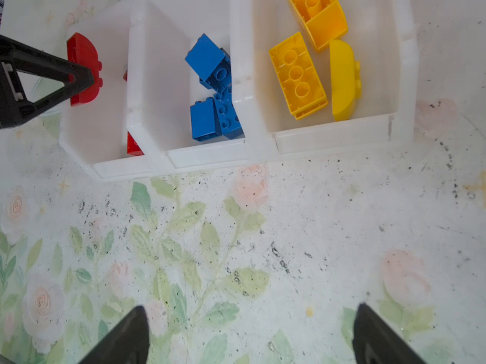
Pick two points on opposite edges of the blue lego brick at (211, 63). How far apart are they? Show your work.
Actual size ~ 3.4 cm
Edges: (199, 79), (223, 50)
Size in pixels = sqrt((223 - 199)**2 + (79 - 50)**2) = 38 px
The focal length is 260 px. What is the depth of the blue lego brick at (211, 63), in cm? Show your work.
Distance = focal length * actual size / size in pixels = 260 * 3.4 / 38 = 23.3 cm
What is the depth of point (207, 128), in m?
0.289
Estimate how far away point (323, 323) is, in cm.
23.5
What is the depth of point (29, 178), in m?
0.456
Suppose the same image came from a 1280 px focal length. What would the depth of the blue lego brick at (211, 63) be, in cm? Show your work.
Distance = focal length * actual size / size in pixels = 1280 * 3.4 / 38 = 114.5 cm
